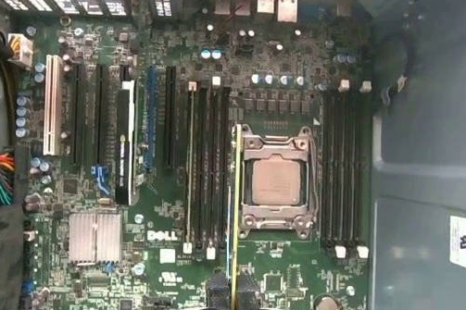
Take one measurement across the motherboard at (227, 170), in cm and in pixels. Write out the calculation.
Real span ≈ 30.8 cm
Edge pixels: (30, 176), (369, 167)
Span in the image = √((369 - 30)² + (176 - 167)²) = 339 px
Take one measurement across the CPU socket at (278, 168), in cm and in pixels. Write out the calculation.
Real span ≈ 8.4 cm
Edge pixels: (277, 229), (280, 136)
Span in the image = √((280 - 277)² + (229 - 136)²) = 93 px
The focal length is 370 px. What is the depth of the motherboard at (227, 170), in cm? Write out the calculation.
Depth = focal length · real span / span in the image = 370 · 30.8 / 339 = 33.6 cm
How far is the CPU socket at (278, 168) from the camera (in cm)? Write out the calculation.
Depth = focal length · real span / span in the image = 370 · 8.4 / 93 = 33.4 cm
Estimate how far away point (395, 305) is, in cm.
30.1
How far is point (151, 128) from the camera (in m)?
0.33
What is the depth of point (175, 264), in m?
0.33
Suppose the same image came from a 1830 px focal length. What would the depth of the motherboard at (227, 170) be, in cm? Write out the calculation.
Depth = focal length · real span / span in the image = 1830 · 30.8 / 339 = 166.3 cm
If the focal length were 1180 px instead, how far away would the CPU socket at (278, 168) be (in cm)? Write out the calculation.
Depth = focal length · real span / span in the image = 1180 · 8.4 / 93 = 106.6 cm
